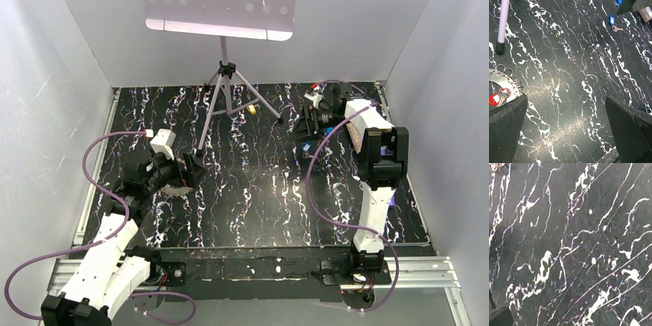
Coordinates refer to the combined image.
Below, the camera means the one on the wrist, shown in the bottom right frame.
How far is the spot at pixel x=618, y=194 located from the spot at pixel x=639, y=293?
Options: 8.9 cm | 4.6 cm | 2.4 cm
8.9 cm
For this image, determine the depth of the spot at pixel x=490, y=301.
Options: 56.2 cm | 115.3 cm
56.2 cm
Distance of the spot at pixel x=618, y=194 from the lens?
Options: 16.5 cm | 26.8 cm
26.8 cm
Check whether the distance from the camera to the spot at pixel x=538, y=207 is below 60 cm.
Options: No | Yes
Yes
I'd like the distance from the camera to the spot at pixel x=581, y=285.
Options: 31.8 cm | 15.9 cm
31.8 cm
